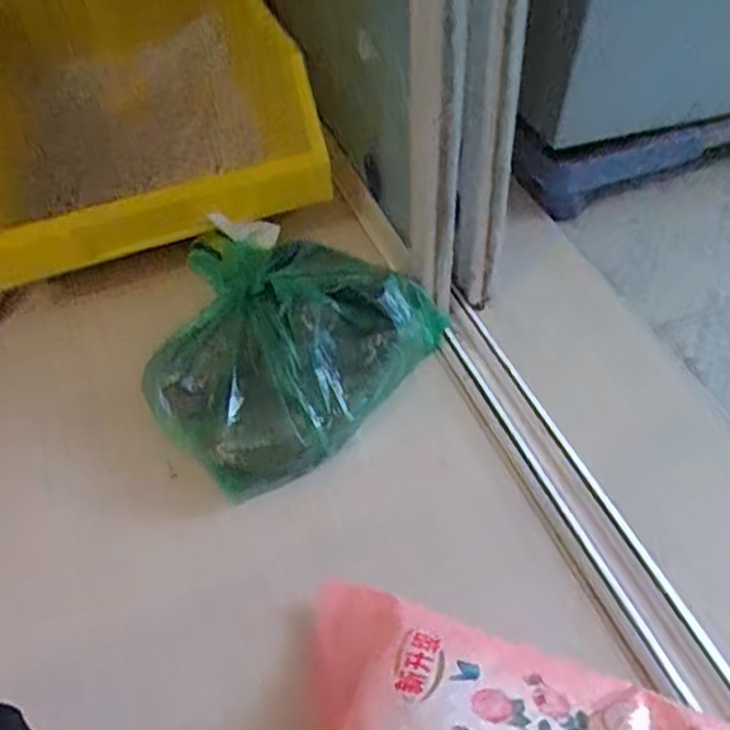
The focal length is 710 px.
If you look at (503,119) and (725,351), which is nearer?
(503,119)

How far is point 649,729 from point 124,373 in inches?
27.64

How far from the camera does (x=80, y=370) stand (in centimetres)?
89.8

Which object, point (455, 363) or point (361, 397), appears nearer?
point (361, 397)

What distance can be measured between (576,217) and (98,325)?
616 millimetres

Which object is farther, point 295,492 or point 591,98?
point 591,98

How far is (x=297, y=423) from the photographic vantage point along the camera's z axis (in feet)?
2.192

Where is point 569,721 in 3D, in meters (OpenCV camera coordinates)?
(0.142, 0.248, 0.495)

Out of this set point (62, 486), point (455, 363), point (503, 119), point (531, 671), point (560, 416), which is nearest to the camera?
point (531, 671)

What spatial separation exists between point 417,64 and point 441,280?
0.231 m

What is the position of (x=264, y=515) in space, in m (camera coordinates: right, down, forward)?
(-0.098, 0.146, 0.691)

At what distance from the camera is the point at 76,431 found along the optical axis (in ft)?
3.229

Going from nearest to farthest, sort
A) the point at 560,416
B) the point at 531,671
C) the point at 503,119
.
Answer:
the point at 531,671
the point at 503,119
the point at 560,416

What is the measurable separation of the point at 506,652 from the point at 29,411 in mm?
686

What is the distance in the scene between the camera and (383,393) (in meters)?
0.710

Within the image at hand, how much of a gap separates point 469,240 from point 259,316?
9.16 inches

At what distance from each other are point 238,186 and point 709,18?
0.568 meters

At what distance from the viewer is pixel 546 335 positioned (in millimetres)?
842

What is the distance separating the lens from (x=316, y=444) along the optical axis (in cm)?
66.1

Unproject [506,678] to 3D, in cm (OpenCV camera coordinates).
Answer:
(10.3, 22.9, 52.1)

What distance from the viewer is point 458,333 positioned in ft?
2.611

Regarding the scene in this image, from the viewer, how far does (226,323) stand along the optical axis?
2.296 ft

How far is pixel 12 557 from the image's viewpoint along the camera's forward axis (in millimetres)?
1061
